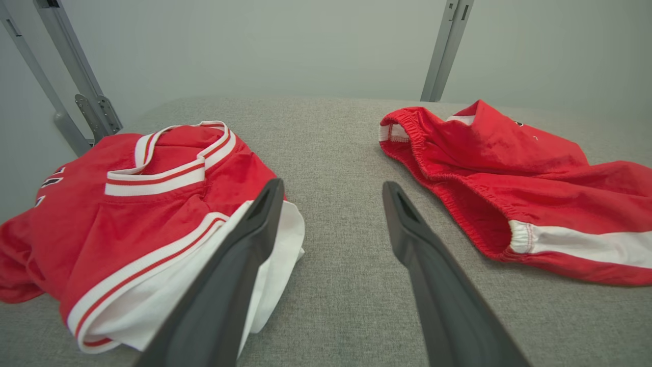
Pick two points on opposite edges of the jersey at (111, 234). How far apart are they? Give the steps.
Physical span ≈ 17.0 cm
Opposite edges: (60, 303), (195, 125)
Span in the image = √((195 - 60)² + (303 - 125)²) = 223 px
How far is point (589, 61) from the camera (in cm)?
64.0
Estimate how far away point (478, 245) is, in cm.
19.7
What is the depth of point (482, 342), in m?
0.054
